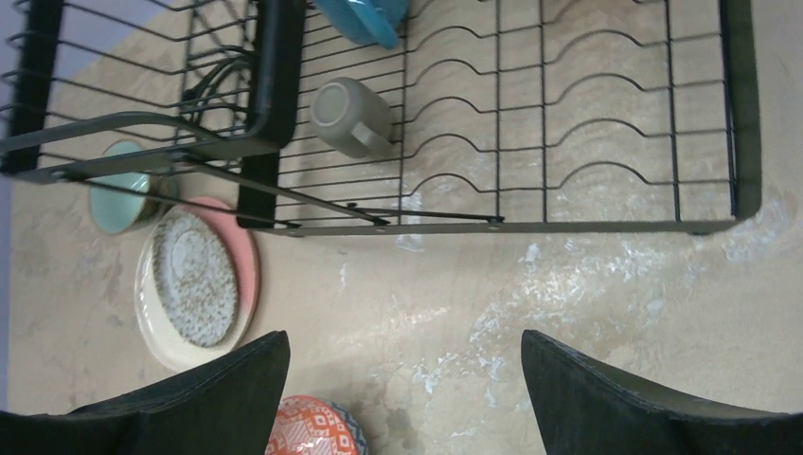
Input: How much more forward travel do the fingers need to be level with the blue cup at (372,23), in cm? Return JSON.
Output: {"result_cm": 28.5}
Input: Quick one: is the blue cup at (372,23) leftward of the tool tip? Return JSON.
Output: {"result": true}
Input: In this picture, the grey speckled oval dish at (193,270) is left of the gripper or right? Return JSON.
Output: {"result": "left"}
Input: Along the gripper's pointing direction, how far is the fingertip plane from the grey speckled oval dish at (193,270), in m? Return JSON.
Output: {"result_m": 0.254}
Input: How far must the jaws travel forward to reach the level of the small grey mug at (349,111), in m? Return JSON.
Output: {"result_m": 0.240}
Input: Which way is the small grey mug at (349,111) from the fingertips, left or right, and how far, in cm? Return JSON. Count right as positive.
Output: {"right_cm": -4.4}
